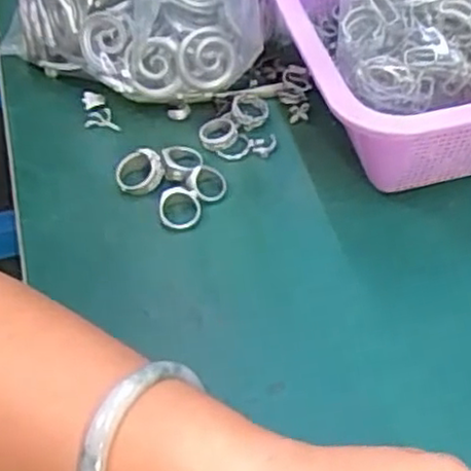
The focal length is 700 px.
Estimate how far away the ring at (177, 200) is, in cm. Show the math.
Edges: (180, 186), (180, 231)
Actual size ≈ 2.6 cm
Size in the image = 231 - 186 = 45 px
Depth = focal length · actual size / size in the image = 700 · 2.6 / 45 = 40.4 cm
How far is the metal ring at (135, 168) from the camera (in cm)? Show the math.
Edges: (114, 172), (165, 172)
Actual size ≈ 3.0 cm
Size in the image = 165 - 114 = 51 px
Depth = focal length · actual size / size in the image = 700 · 3.0 / 51 = 41.2 cm
